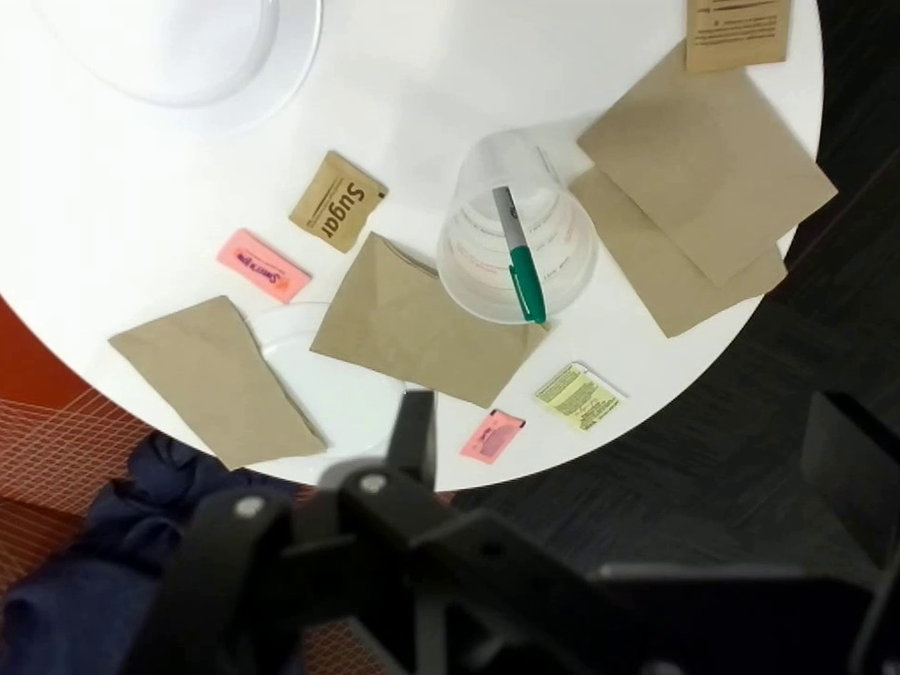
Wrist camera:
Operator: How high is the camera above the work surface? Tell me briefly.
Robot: The camera is at 45.0 cm.
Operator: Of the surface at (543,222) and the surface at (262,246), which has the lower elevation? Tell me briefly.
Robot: The surface at (262,246) is lower.
